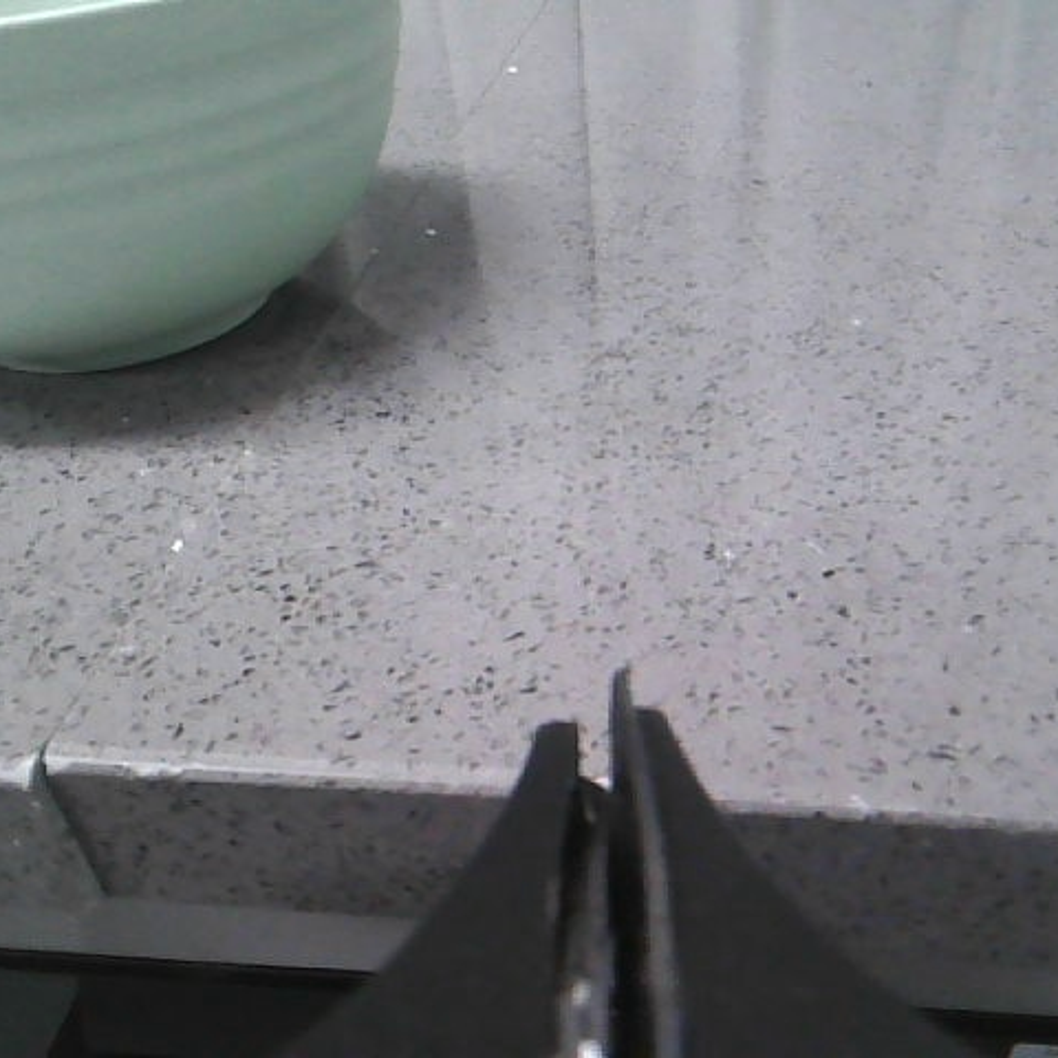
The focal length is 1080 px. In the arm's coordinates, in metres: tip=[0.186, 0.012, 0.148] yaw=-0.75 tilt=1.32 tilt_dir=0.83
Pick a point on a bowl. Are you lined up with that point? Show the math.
Bowl: pixel (131, 190)
Where the gripper would land if lowered vertically: (634, 1030)
Gap right in the picture ≈ -0.097 m
Gap up in the picture ≈ 0.151 m
Picture right, in the arm's axes = (cos(yaw), sin(yaw)) = (cos(-0.75), sin(-0.75)) = (0.732, -0.682)
Picture up, in the arm's axes = (-sin(yaw), cos(yaw)) = (0.682, 0.732)
Move = gap right × picture right + gap up × picture up = -0.097 × (0.732, -0.682) + 0.151 × (0.682, 0.732) = (0.032, 0.177) m
New position = tip + move = (0.186, 0.012) + (0.032, 0.177) = (0.218, 0.189) m
Length of the move = √(0.032² + 0.177²) = 0.180 m
Lined up (within 0.02 m)? 0.180 ≥ 0.02, so no
